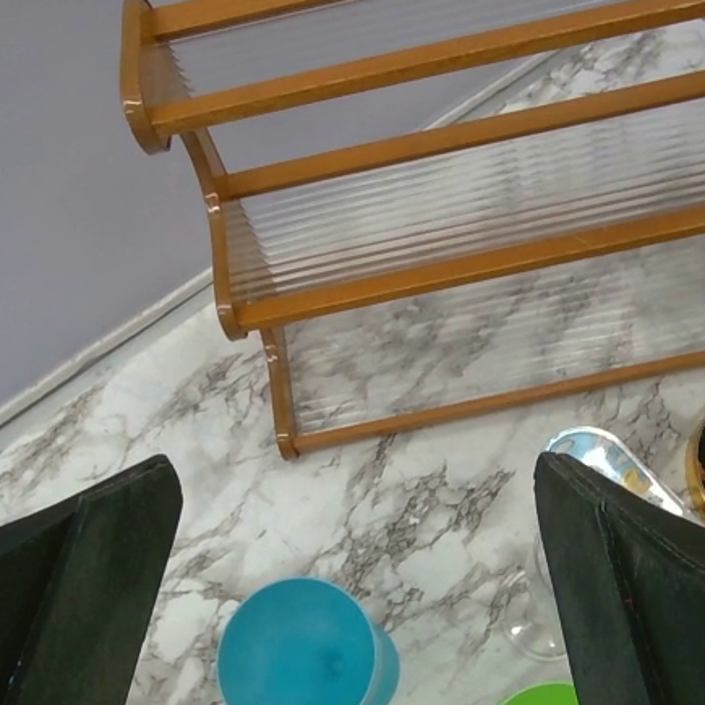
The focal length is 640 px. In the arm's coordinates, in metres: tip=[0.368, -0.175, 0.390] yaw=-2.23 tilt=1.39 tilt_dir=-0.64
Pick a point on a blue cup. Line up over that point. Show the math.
Blue cup: pixel (307, 668)
Where the gripper would land: (433, 656)
Offset right in the image: about -0.072 m
Offset up in the image: about -0.017 m
Image right, in the arm's axes = (cos(yaw), sin(yaw)) = (cos(-2.23), sin(-2.23)) = (-0.612, -0.790)
Image up, in the arm's axes = (-sin(yaw), cos(yaw)) = (0.790, -0.612)
Move = offset right * image right + offset up * image up = -0.072 * (-0.612, -0.790) + (-0.017) * (0.790, -0.612) = (0.031, 0.067) m
Goal = tip + move = (0.368, -0.175) + (0.031, 0.067) = (0.399, -0.108) m
Length of the move = sqrt(0.031^2 + 0.067^2) = 0.074 m
Lined up before the move (within 0.02 m)? 0.074 >= 0.02, so no
